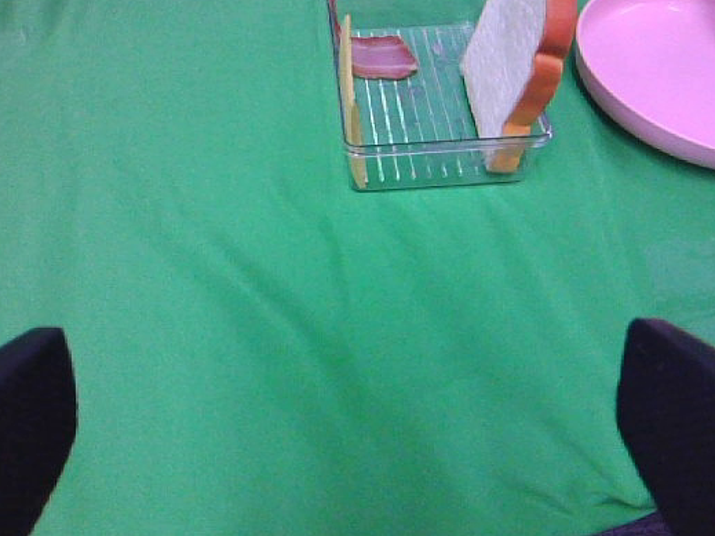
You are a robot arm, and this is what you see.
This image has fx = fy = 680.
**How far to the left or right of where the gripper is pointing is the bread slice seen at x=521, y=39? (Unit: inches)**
right 4.4in

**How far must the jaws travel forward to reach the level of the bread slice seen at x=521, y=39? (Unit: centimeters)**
32.0cm

